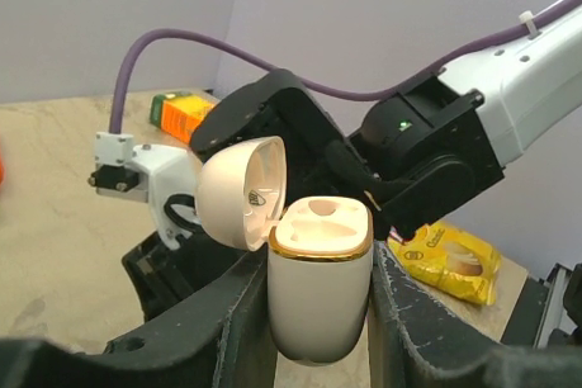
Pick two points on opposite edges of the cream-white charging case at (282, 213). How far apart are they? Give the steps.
True span ≈ 4.9 cm
Edge pixels: (239, 144), (358, 335)
Span in the image = √((358 - 239)² + (335 - 144)²) = 225 px
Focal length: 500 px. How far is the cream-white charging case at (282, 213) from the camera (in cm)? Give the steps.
Depth = focal length · true span / span in the image = 500 · 4.9 / 225 = 10.9 cm
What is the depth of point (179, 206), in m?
0.313
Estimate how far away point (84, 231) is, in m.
0.493
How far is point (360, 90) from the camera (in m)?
0.871
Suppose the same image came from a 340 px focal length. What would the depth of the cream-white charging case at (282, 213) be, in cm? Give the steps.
Depth = focal length · true span / span in the image = 340 · 4.9 / 225 = 7.4 cm
